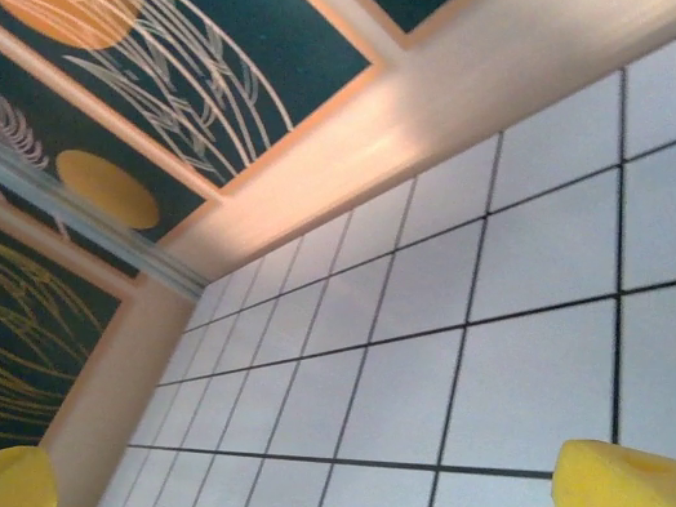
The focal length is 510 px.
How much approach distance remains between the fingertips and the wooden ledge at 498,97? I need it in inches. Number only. 16.1
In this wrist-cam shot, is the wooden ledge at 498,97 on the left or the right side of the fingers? right
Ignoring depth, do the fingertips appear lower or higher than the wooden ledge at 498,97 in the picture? lower
